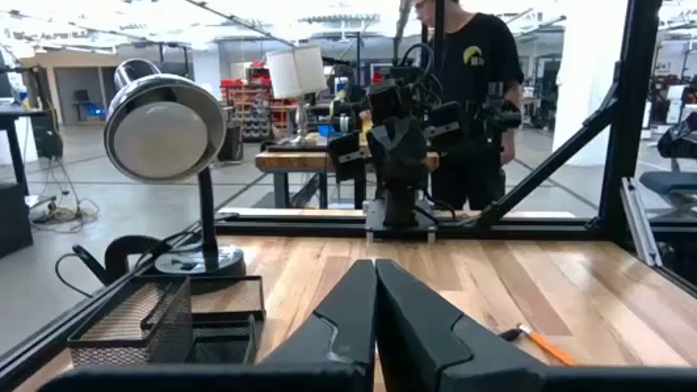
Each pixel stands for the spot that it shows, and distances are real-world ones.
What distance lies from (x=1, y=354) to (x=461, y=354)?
2.576 meters

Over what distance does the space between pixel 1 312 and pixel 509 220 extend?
2.759 metres

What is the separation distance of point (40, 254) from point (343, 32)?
3.586 meters

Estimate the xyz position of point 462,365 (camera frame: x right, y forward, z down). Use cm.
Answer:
(1.5, 5.7, 2.3)

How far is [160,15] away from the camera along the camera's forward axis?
187.67 inches

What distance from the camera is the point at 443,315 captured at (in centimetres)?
7.3

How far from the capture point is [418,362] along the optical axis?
0.223 feet

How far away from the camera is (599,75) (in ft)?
14.182

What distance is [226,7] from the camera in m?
4.757

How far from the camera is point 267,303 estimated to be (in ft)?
1.738

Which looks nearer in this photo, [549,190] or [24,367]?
[24,367]

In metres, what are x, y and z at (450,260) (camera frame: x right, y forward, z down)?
(0.159, 0.660, 0.100)

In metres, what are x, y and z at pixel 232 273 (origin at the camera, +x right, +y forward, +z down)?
(-0.162, 0.591, 0.109)

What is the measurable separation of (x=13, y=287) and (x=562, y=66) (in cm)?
504.1

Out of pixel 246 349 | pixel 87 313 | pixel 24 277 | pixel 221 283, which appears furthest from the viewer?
pixel 24 277

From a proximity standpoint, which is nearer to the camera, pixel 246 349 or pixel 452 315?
pixel 452 315

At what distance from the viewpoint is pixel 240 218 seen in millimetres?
841

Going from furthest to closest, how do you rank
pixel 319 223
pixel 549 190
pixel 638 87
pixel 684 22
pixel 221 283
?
pixel 684 22
pixel 549 190
pixel 319 223
pixel 638 87
pixel 221 283

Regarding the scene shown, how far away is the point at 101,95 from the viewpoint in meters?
5.001

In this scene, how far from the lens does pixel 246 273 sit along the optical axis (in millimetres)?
617

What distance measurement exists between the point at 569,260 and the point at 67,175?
569.3cm

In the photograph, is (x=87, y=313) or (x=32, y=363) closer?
(x=32, y=363)

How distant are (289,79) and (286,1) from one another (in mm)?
3164
